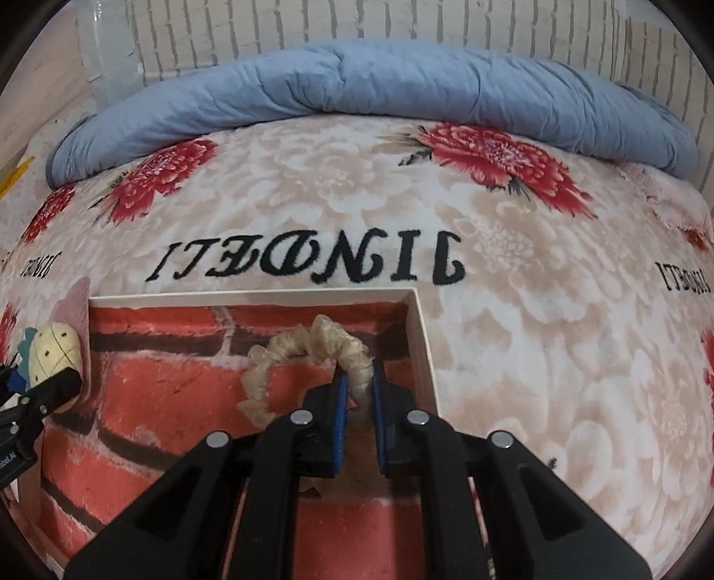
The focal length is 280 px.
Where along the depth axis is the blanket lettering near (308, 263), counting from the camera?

approximately 20 centimeters

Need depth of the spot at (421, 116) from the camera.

approximately 40 centimeters

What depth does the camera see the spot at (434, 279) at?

approximately 19 centimeters

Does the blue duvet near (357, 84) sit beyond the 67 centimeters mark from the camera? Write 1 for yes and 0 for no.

0

